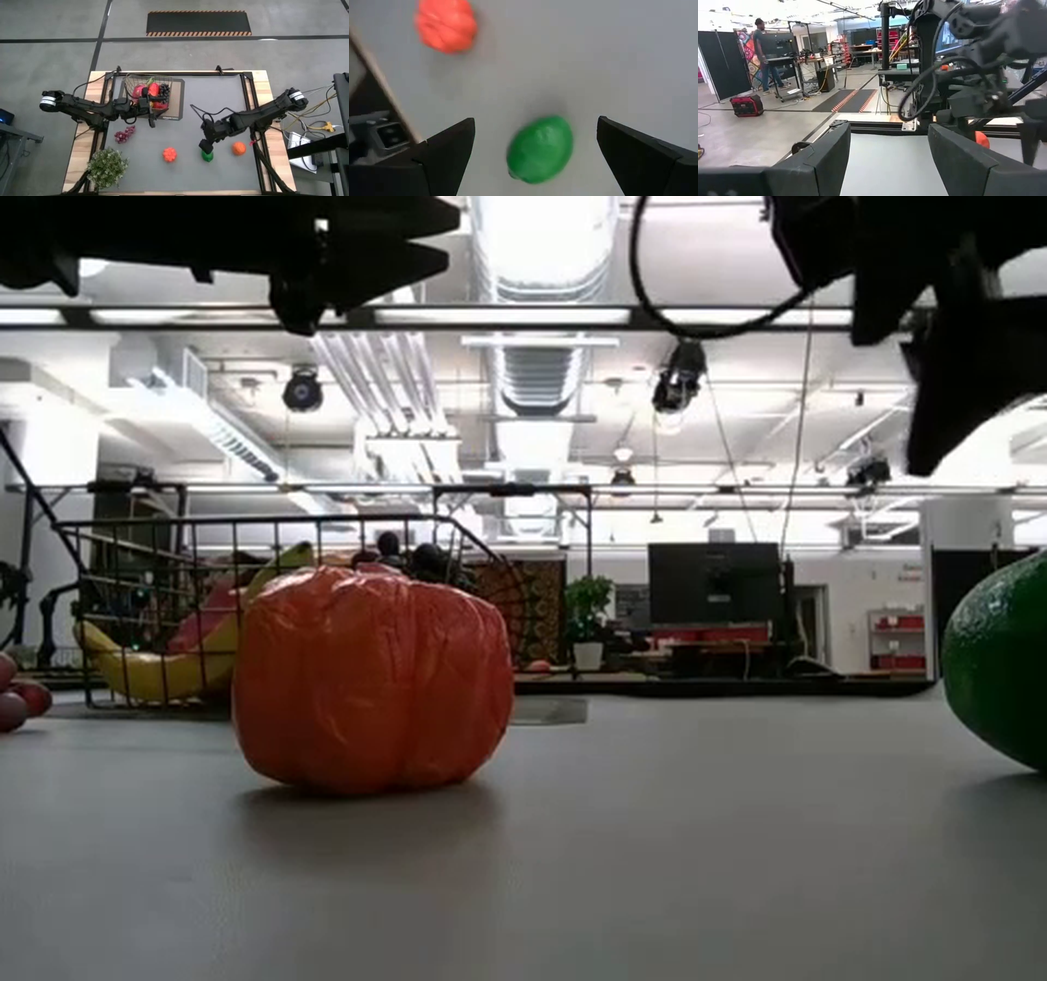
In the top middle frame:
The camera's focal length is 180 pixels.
What would you say the width of the green fruit near 541,149 is? In metres, please. Answer in JSON.
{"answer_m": 0.076}
Depth reading at the green fruit near 541,149? In metres, please. Answer in JSON.
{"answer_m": 0.188}
